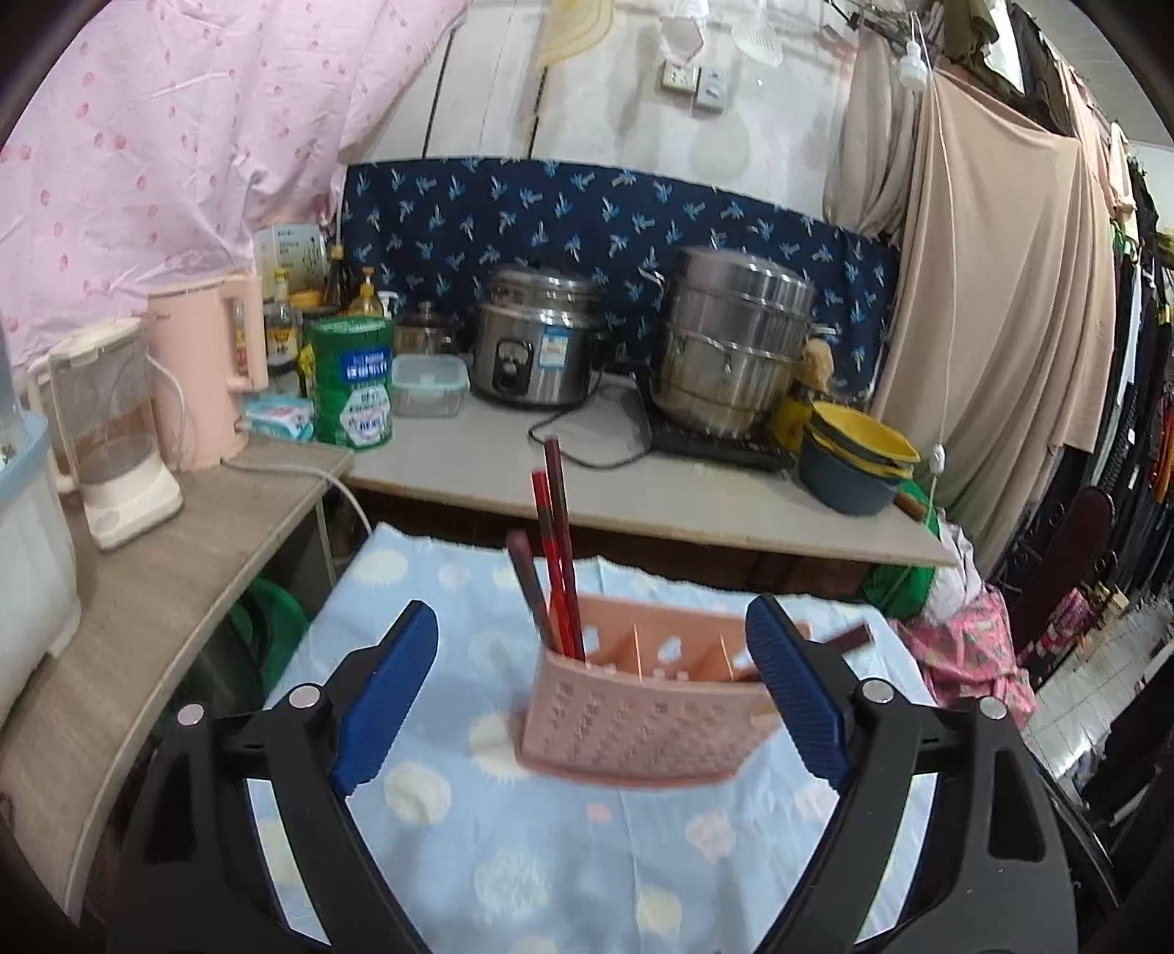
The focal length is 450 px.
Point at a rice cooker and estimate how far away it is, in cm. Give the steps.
Location: (532, 346)
Endpoints: (476, 331), (593, 346)
Size in the image = sqrt((593 - 476)**2 + (346 - 331)**2) = 118 px
Actual size ~ 22.2 cm
Depth = focal length * actual size / size in the image = 450 * 22.2 / 118 = 84.7 cm
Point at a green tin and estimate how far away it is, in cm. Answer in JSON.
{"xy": [352, 382], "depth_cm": 54.9}
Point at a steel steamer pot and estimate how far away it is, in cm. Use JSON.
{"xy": [730, 338], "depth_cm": 68.6}
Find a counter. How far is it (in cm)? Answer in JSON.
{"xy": [660, 500], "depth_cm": 64.9}
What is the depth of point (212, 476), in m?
0.430
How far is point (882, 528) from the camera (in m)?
0.701
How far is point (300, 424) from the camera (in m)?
0.572
